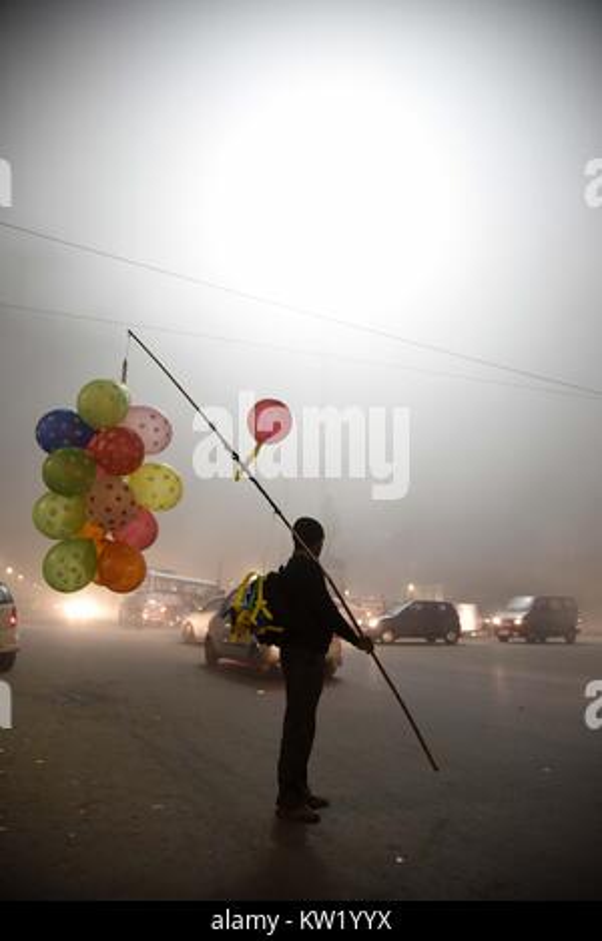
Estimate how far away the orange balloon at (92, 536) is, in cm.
736.7
